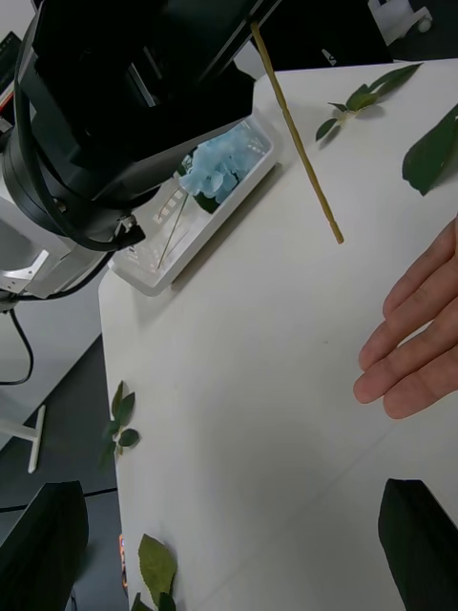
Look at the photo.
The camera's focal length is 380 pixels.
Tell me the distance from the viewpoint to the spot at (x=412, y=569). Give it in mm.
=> 81mm.
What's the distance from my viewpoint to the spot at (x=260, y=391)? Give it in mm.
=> 427mm.
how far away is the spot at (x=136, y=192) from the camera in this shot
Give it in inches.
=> 8.6in.
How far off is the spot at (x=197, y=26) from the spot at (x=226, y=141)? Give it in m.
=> 0.521m.
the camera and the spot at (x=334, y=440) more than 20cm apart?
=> Yes.
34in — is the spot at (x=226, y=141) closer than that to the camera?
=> Yes.
